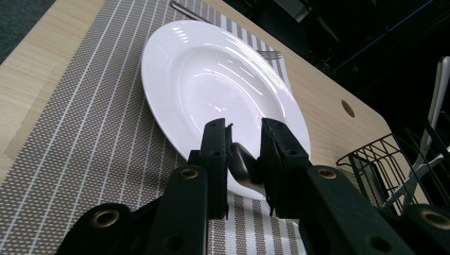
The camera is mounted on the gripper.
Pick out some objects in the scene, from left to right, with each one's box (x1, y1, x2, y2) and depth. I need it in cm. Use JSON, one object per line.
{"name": "gray placemat", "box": [0, 0, 305, 254], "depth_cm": 16.9}
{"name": "white plate", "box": [141, 20, 311, 158], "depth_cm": 25.9}
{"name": "metal fork", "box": [170, 1, 282, 61], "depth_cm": 41.8}

